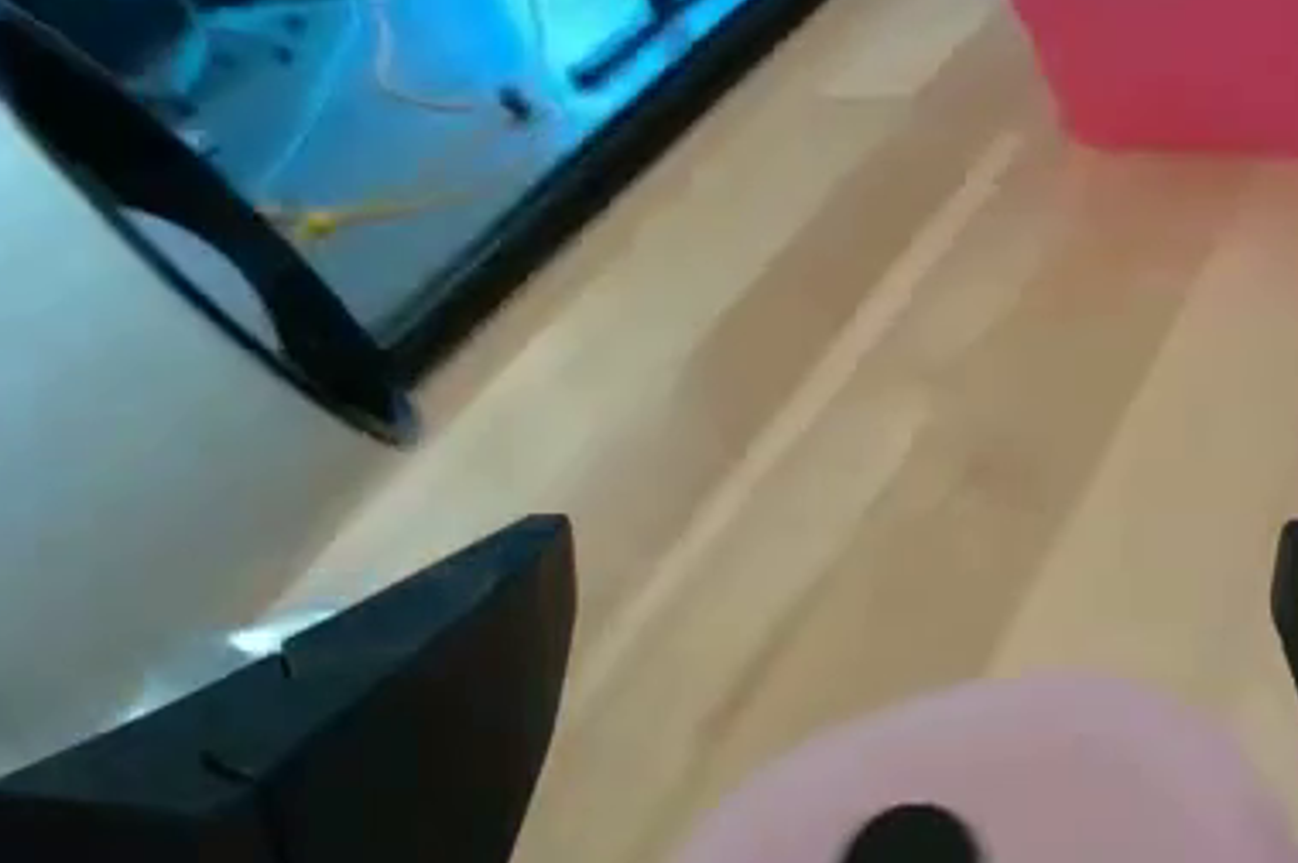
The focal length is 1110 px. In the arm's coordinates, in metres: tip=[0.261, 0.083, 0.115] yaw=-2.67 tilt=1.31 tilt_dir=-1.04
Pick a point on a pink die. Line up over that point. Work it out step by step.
Pink die: pixel (960, 830)
Spot straight below the gripper: (962, 760)
Offset right in the picture ≈ -0.002 m
Offset up in the picture ≈ -0.008 m
Picture right, in the arm's axes = (cos(yaw), sin(yaw)) = (cos(-2.67), sin(-2.67)) = (-0.891, -0.454)
Picture up, in the arm's axes = (-sin(yaw), cos(yaw)) = (0.454, -0.891)
Move = offset right × picture right + offset up × picture up = -0.002 × (-0.891, -0.454) + (-0.008) × (0.454, -0.891) = (-0.002, 0.008) m
New position = tip + move = (0.261, 0.083) + (-0.002, 0.008) = (0.259, 0.091) m
Distance to move = √((-0.002)² + 0.008²) = 0.008 m
Already lined up (within 0.02 m)? 0.008 < 0.02, so yes
